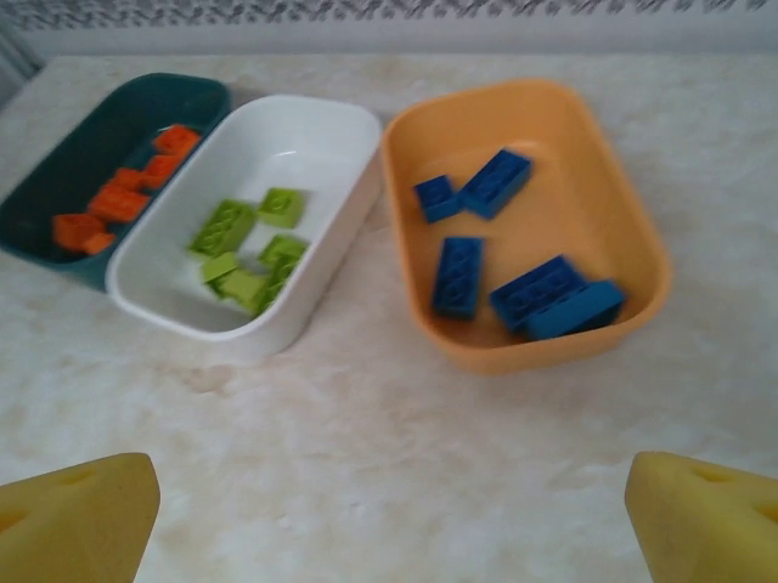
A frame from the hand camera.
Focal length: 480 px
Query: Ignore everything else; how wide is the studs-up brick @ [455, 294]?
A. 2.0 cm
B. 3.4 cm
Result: B.
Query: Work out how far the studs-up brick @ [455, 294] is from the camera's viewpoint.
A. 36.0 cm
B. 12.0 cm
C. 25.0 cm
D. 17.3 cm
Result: A.
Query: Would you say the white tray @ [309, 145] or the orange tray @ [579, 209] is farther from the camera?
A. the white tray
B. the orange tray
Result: A.
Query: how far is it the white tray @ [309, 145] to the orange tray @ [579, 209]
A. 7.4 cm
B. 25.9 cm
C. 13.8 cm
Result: B.
